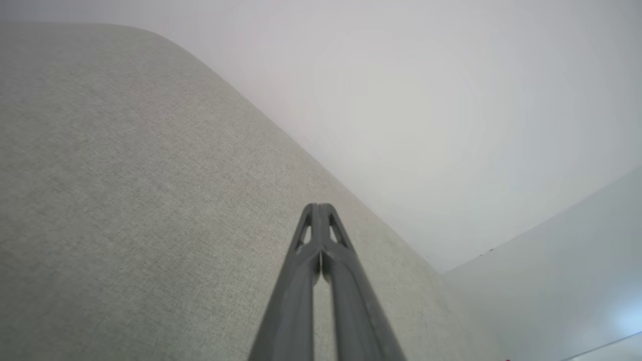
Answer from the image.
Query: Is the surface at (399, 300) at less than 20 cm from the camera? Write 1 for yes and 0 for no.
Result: 0
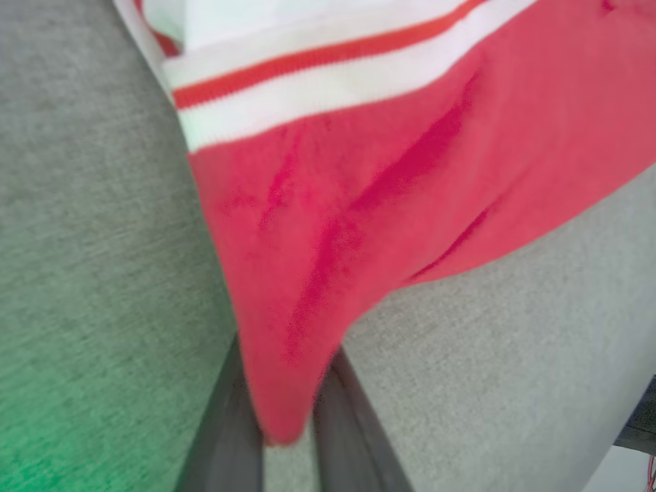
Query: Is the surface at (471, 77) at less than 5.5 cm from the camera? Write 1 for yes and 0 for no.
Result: 0
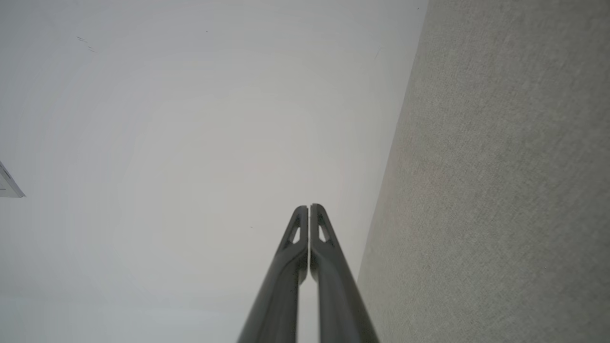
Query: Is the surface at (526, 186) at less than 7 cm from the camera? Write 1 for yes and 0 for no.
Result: 0
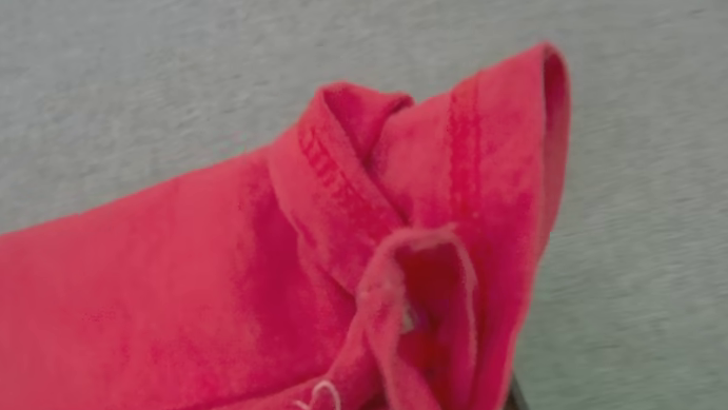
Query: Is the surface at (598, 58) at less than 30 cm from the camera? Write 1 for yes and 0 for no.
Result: 1
